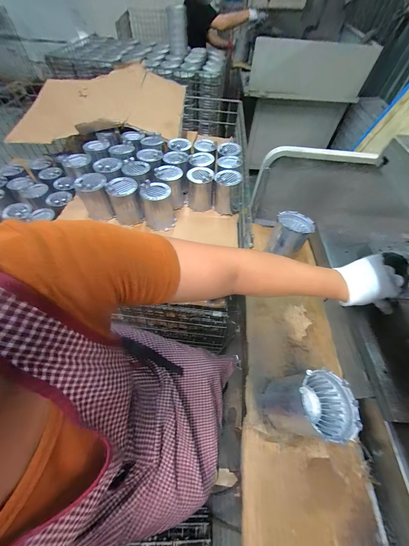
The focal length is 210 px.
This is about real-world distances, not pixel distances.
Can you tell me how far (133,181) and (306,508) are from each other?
808 millimetres

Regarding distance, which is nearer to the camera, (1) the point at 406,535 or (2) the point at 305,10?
(1) the point at 406,535

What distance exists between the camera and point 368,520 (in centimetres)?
32.6

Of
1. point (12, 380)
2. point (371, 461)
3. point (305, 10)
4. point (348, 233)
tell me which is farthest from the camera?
point (305, 10)

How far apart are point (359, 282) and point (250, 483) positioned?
391mm

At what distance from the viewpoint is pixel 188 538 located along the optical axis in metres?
0.71

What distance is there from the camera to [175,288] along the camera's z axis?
0.26 m

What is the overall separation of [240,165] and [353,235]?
41.5 centimetres

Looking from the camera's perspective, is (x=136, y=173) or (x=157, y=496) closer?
(x=157, y=496)

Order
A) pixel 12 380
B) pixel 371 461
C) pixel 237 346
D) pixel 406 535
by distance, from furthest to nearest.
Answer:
pixel 237 346 > pixel 371 461 > pixel 406 535 > pixel 12 380

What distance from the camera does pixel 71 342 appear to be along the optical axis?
212mm

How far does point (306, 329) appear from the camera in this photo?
19.52 inches

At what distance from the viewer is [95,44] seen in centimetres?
158.5

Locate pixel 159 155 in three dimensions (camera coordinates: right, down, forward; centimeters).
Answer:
(-15.3, -39.8, 70.3)

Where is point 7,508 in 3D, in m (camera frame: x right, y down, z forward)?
(-0.163, 0.195, 0.171)

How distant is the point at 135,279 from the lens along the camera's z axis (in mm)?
224

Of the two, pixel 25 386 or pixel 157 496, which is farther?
pixel 157 496

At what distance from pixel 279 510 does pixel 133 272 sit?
427 mm

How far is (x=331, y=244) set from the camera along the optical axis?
0.59 m

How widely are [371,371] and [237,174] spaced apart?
0.62 metres

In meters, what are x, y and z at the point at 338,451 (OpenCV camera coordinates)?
(0.240, 0.320, 0.371)

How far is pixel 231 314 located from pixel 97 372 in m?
1.16

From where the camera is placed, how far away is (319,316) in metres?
0.51
